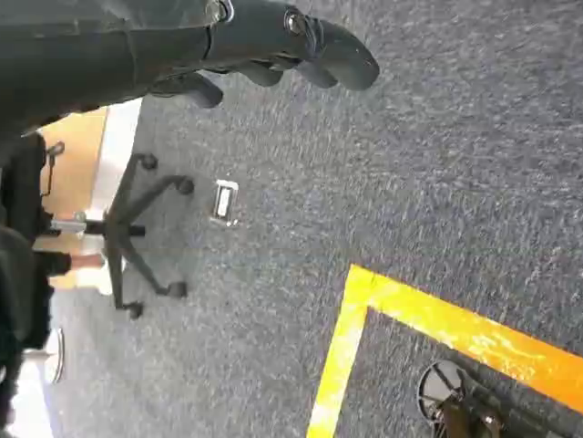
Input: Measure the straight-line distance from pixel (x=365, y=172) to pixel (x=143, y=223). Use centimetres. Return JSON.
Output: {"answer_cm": 91.5}
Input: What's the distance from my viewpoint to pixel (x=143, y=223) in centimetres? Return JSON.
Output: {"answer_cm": 133.1}
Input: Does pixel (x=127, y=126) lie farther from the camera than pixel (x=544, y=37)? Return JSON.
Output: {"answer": true}
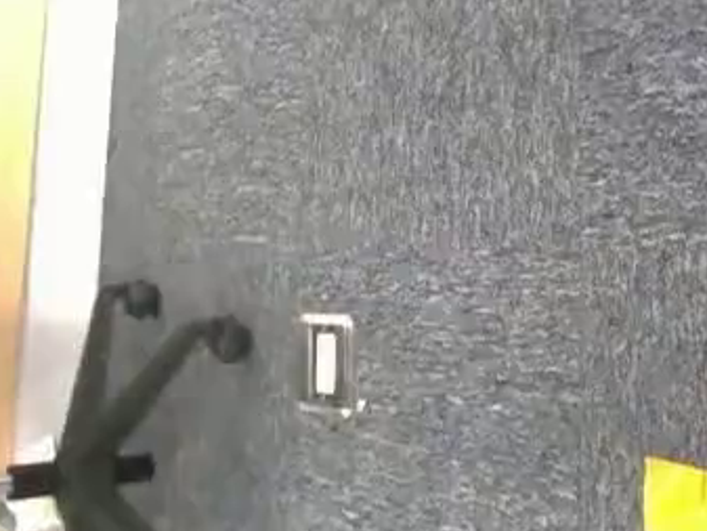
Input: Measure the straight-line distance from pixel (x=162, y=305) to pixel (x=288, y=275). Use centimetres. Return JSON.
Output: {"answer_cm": 35.6}
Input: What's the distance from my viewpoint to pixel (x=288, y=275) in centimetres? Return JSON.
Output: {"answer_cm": 108.8}
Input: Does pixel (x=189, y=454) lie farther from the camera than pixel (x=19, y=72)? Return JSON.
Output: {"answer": false}
